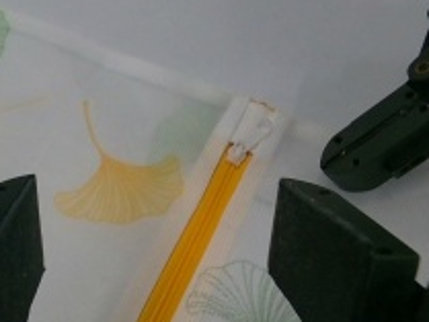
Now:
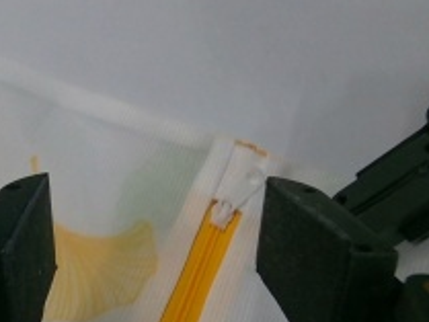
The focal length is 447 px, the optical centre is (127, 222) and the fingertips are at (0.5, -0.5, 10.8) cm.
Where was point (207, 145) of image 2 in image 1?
[226, 103]
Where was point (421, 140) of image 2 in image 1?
[403, 90]
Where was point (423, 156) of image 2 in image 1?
[404, 102]
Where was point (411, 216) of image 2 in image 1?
[393, 149]
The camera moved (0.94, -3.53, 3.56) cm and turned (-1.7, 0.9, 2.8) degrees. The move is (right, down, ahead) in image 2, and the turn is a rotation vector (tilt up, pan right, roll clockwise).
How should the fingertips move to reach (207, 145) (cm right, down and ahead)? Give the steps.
In image 1: (226, 103)
Lens distortion: small
With the camera's turn undone = (226, 103) rotated by (1.7, -0.9, -2.8) degrees = (213, 85)
Shift in y = 85 - 145 = -60 px
Pixels from centre = 85 - 222 = -137 px
Depth = (focal length * move down - pixels from centre * move ahead) / shift = (447 * (-3.53) - (-137) * 3.56) / (-60) = (-1577.91 - (-487.72)) / (-60) = -1090.19 / (-60) = 18.2 cm
Right of the camera = (x - centre x) * depth / focal length = (207 - 127) * 18.2 / 447 = 3.3 cm
Down from the camera = (y - centre y) * depth / focal length = (145 - 222) * 18.2 / 447 = -3.1 cm
From the fingertips = (right, down, depth) - fingertips = (3.3, -3.1, 18.2) - (0.5, -0.5, 10.8) = (2.8, -2.6, 7.4) cm
Between the fingers? no
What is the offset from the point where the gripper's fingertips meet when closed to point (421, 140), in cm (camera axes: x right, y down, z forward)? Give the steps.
In image 1: (403, 90)
Lens distortion: small
With the camera's turn undone = (403, 90) rotated by (1.7, -0.9, -2.8) degrees = (389, 64)
Shift in y = 64 - 140 = -76 px
Pixels from centre = 64 - 222 = -158 px
Depth = (focal length * move down - pixels from centre * move ahead) / shift = (447 * (-3.53) - (-158) * 3.56) / (-76) = (-1577.91 - (-562.48)) / (-76) = -1015.43 / (-76) = 13.4 cm
Right of the camera = (x - centre x) * depth / focal length = (421 - 127) * 13.4 / 447 = 8.8 cm
Down from the camera = (y - centre y) * depth / focal length = (140 - 222) * 13.4 / 447 = -2.5 cm
From the fingertips = (right, down, depth) - fingertips = (8.8, -2.5, 13.4) - (0.5, -0.5, 10.8) = (8.3, -2.0, 2.6) cm
Between the fingers? no
